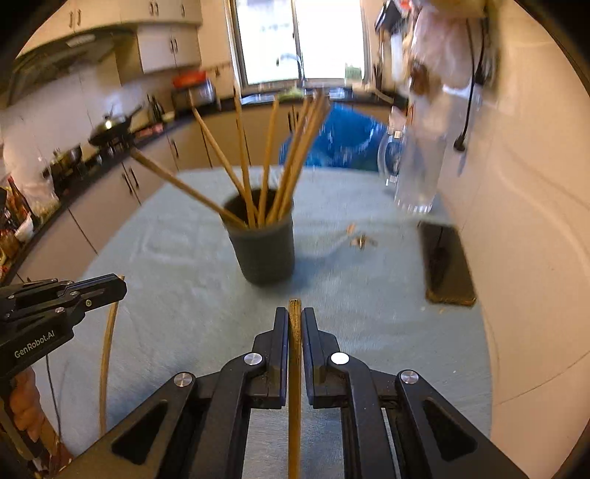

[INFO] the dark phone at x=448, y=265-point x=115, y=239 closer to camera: the dark phone at x=448, y=265
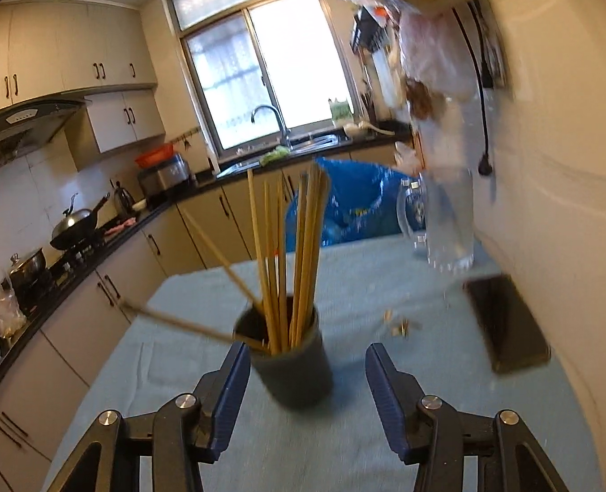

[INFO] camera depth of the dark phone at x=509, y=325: 25.1 cm
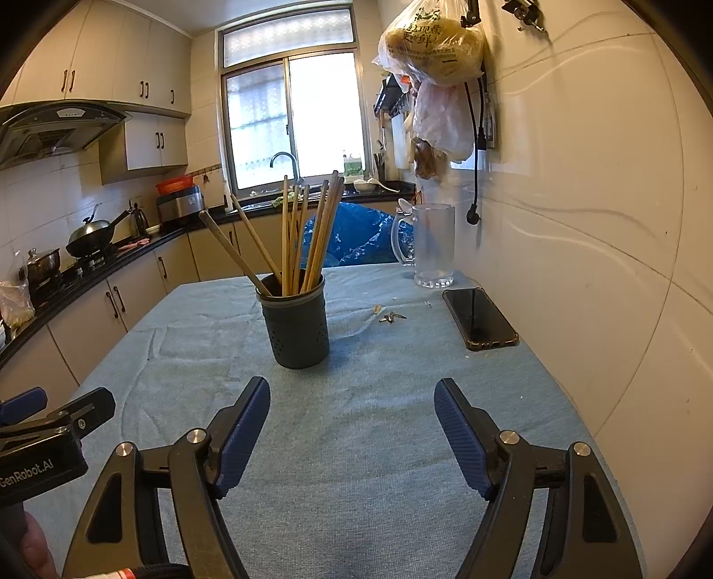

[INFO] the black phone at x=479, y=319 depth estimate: 37.5 cm
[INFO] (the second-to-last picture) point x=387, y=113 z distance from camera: 160.0 cm
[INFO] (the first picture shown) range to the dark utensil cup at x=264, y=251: 24.5 cm
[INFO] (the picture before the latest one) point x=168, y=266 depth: 145.1 cm
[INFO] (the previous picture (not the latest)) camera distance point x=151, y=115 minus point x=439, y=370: 149.1 cm
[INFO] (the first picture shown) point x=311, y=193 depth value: 43.7 cm
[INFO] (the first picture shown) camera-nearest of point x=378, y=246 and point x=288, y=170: point x=288, y=170
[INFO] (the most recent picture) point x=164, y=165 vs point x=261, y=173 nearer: point x=164, y=165
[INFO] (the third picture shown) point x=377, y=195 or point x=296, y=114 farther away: point x=296, y=114
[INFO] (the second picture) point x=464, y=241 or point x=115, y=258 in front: point x=464, y=241
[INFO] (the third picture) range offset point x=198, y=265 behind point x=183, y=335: 118.9 cm
